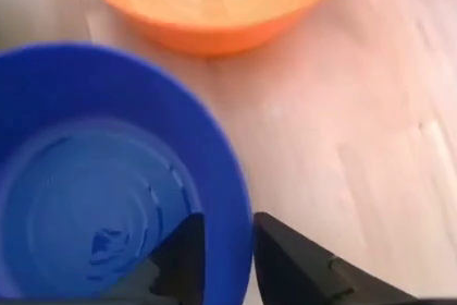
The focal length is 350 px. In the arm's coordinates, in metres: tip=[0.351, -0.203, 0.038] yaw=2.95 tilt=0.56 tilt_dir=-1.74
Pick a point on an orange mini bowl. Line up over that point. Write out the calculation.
Orange mini bowl: pixel (211, 13)
Going straight down, the gripper lands at: (231, 232)
Error right in the image ≈ -0.004 m
Error up in the image ≈ 0.100 m
Image right, in the arm's axes = (cos(yaw), sin(yaw)) = (cos(2.95), sin(2.95)) = (-0.982, 0.190)
Image up, in the arm's axes = (-sin(yaw), cos(yaw)) = (-0.190, -0.982)
Move = error right * image right + error up * image up = -0.004 * (-0.982, 0.190) + 0.100 * (-0.190, -0.982) = (-0.015, -0.099) m
New position = tip + move = (0.351, -0.203) + (-0.015, -0.099) = (0.336, -0.302) m
Length of the move = sqrt((-0.015)^2 + (-0.099)^2) = 0.100 m
Lined up before moving (within 0.02 m)? 0.100 >= 0.02, so no
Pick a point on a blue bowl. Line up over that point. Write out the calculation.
Blue bowl: pixel (45, 168)
Going straight down, the gripper lands at: (231, 232)
Error right in the image ≈ -0.070 m
Error up in the image ≈ 0.026 m
Image right, in the arm's axes = (cos(yaw), sin(yaw)) = (cos(2.95), sin(2.95)) = (-0.982, 0.190)
Image up, in the arm's axes = (-sin(yaw), cos(yaw)) = (-0.190, -0.982)
Move = error right * image right + error up * image up = -0.070 * (-0.982, 0.190) + 0.026 * (-0.190, -0.982) = (0.064, -0.039) m
New position = tip + move = (0.351, -0.203) + (0.064, -0.039) = (0.415, -0.242) m
Length of the move = sqrt(0.064^2 + (-0.039)^2) = 0.075 m
Lined up before moving (within 0.02 m)? 0.075 >= 0.02, so no
